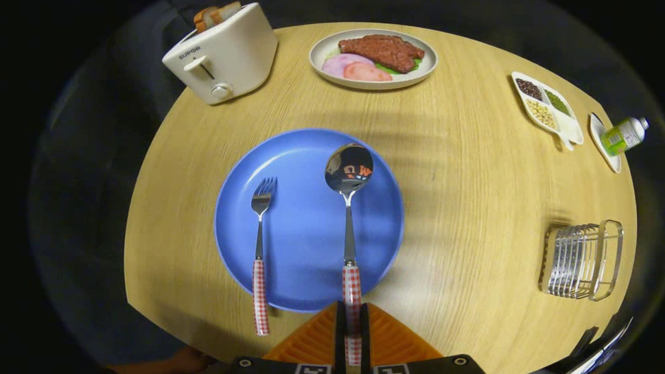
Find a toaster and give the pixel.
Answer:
(223, 52)

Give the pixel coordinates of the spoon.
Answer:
(348, 197)

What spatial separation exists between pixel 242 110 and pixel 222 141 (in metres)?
0.07

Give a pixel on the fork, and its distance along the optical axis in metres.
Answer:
(261, 261), 0.205 metres

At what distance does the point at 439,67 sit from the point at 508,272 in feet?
1.21

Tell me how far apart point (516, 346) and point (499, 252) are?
0.17 m

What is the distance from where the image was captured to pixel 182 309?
9.41 inches

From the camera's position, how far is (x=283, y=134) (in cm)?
25.7

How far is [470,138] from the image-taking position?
0.25 meters

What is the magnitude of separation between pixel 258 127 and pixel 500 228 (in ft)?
1.17

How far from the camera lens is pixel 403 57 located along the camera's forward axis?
0.937ft

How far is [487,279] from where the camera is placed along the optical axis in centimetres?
18.7

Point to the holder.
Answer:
[582, 259]

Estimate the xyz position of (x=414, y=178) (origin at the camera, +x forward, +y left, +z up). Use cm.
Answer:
(24.4, -9.3, 1.3)

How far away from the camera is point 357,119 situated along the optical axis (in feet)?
0.94

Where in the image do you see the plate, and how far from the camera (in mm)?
[307, 235], 236 mm

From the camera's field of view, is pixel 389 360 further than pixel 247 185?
No

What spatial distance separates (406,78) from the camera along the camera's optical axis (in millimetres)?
293

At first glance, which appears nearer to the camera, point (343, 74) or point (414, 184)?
point (414, 184)

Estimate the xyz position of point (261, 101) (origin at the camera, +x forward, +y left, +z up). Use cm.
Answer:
(33.1, 11.7, 16.1)

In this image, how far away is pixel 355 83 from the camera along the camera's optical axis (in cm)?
28.0

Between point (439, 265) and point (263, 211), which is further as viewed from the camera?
point (263, 211)

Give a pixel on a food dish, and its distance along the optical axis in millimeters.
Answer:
[374,58], 303 millimeters
